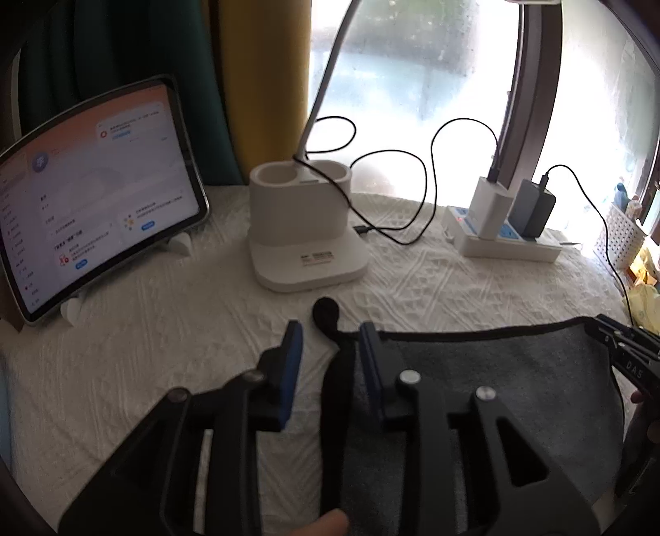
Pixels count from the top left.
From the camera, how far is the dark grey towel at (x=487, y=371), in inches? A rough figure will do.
6 in
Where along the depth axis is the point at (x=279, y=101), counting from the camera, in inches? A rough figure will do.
9 in
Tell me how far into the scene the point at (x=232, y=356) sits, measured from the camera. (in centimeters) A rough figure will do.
15 cm
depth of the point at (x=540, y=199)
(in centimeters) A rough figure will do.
21 cm
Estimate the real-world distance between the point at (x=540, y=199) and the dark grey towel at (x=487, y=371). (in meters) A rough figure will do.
0.22 m
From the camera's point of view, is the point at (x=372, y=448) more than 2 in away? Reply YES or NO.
YES
